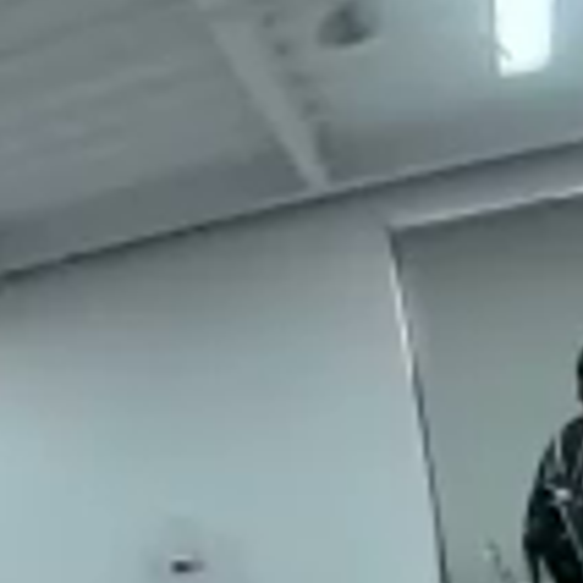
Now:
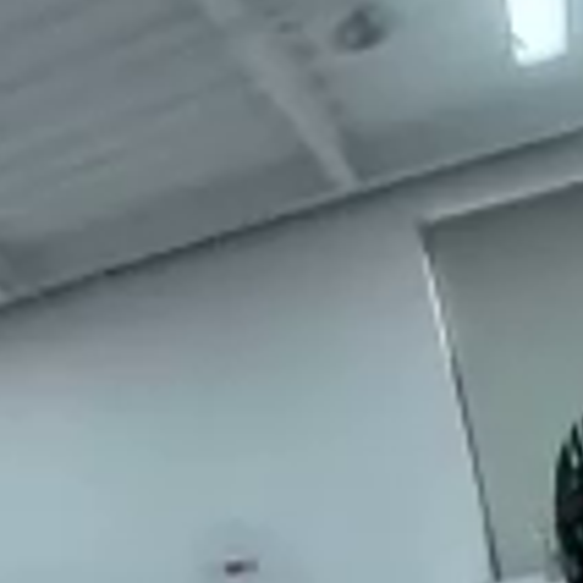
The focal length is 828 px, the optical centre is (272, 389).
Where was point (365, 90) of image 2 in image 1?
[343, 90]
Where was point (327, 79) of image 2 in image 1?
[305, 76]
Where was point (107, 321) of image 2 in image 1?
[66, 309]
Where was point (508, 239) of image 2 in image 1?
[477, 250]
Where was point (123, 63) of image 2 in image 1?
[100, 45]
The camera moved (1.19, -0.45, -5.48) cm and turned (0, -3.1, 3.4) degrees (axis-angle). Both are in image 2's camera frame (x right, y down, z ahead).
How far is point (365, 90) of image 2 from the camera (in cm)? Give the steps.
Same point in image 1: (343, 90)
Lens distortion: too large to triangulate
Depth by eye ≈ 327.5 cm
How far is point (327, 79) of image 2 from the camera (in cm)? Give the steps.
Same point in image 1: (305, 76)
Lens distortion: too large to triangulate
Depth by eye ≈ 313.1 cm
